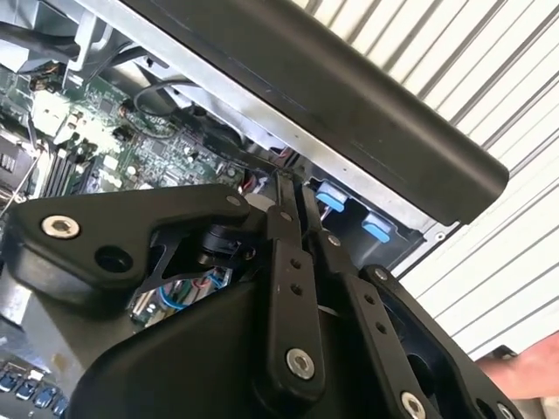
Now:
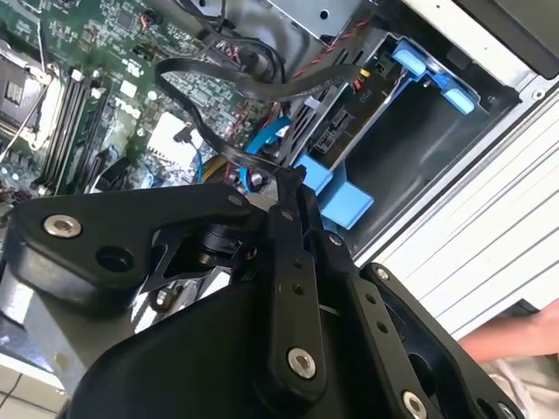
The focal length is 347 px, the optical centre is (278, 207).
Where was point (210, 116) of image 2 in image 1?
hidden
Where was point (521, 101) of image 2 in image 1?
[425, 240]
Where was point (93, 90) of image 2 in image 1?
[78, 166]
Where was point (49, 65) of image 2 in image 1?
[38, 141]
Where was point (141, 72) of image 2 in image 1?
[121, 149]
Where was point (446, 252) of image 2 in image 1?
hidden
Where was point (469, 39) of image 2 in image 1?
[374, 194]
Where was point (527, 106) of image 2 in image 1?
[433, 244]
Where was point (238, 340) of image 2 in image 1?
on the gripper
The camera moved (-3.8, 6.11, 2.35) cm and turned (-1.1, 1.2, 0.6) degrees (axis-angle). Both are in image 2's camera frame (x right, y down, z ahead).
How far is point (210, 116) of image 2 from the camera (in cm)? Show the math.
In image 1: hidden, so can't triangulate
Estimated depth ≈ 32.7 cm
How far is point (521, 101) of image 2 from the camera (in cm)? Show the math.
In image 1: (425, 240)
Lens distortion: small
With the camera's turn undone = (425, 240) rotated by (1.1, -1.2, -0.6) degrees = (417, 232)
Disparity in y = 232 - 101 = 131 px
Pixels from centre = 232 - 207 = 25 px
Depth = (focal length · move down - pixels from centre · move ahead) / disparity = (347 · 6.11 - 25 · 2.35) / 131 = (2120.17 - 58.75) / 131 = 2061.42 / 131 = 15.7 cm
